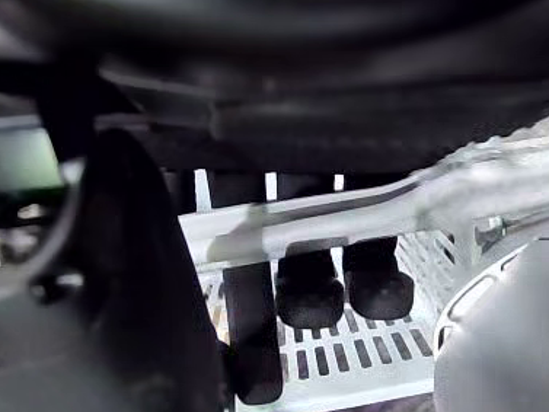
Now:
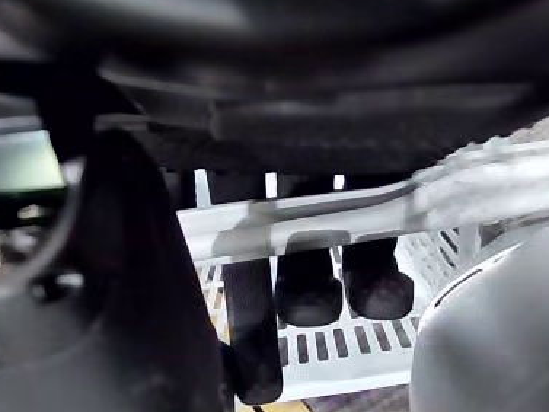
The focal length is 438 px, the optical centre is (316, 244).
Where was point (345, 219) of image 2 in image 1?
moved
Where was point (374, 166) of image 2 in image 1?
on the gripper
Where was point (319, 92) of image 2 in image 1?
on the gripper
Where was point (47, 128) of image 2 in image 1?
on the gripper
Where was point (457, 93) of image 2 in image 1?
on the gripper
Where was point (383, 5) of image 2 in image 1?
on the gripper
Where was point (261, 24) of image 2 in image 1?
on the gripper
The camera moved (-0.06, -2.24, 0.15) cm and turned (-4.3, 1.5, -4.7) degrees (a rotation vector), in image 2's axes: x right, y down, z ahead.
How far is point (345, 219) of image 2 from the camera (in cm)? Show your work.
In image 1: it moved, so can't triangulate
Depth ≈ 8.7 cm
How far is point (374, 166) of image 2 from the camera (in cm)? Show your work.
In image 1: it moves with the camera, so can't triangulate
Depth ≈ 6.8 cm
